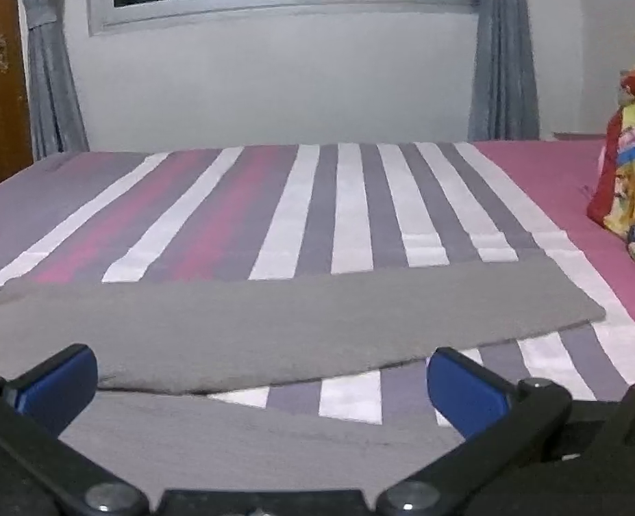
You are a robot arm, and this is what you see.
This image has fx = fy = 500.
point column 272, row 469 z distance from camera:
36.7 cm
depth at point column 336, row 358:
50.4 cm
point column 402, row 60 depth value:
191.5 cm
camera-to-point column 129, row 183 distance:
109.3 cm
